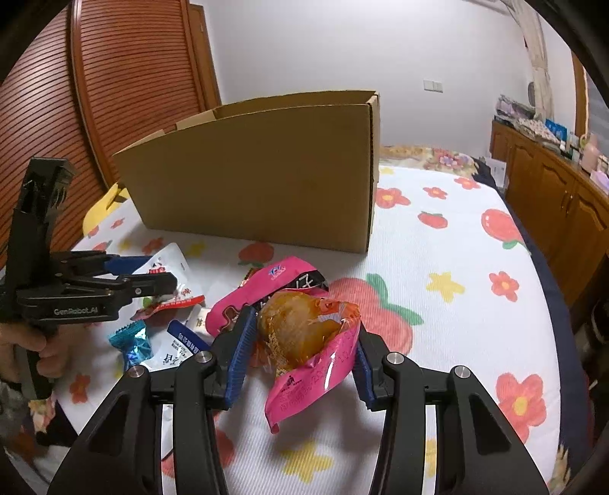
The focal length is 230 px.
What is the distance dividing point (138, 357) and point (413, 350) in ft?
0.61

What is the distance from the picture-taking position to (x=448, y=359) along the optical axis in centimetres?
11.3

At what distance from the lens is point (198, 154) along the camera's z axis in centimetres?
17.4

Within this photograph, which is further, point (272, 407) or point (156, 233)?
point (156, 233)

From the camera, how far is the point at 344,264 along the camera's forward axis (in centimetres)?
19.0

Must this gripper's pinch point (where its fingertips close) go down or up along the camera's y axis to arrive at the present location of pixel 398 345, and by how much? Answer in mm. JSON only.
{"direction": "down", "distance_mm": 22}

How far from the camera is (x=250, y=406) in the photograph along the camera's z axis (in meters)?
0.11

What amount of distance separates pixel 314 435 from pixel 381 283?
0.385ft

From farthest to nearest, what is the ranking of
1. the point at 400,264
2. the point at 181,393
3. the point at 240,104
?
1. the point at 240,104
2. the point at 400,264
3. the point at 181,393

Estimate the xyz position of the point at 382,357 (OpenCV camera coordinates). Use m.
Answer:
(0.031, 0.039, 0.076)

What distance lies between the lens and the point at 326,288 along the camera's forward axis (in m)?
0.14

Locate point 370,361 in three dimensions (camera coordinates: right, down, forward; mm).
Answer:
(26, 39, 75)

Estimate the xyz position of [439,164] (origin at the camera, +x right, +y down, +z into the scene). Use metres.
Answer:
(0.722, -0.449, 0.979)

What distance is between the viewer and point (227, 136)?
15.6 cm

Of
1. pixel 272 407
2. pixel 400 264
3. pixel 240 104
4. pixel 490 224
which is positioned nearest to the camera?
pixel 272 407

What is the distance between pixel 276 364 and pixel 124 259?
18.7 cm

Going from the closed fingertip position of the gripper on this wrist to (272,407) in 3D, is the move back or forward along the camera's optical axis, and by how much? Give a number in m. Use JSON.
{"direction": "back", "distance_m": 0.053}

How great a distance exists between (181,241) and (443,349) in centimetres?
27.6

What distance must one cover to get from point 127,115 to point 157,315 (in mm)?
967

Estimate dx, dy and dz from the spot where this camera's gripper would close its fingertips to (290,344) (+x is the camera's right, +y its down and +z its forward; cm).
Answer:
(-0.4, 0.1, -4.0)

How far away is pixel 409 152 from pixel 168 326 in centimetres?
130.4

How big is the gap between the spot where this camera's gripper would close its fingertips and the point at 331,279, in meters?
0.06

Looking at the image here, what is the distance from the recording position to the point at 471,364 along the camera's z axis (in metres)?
0.10

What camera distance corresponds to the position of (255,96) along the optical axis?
1.83 m

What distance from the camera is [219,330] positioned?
0.13 m

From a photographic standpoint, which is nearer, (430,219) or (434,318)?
(434,318)

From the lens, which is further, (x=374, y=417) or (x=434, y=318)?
(x=434, y=318)
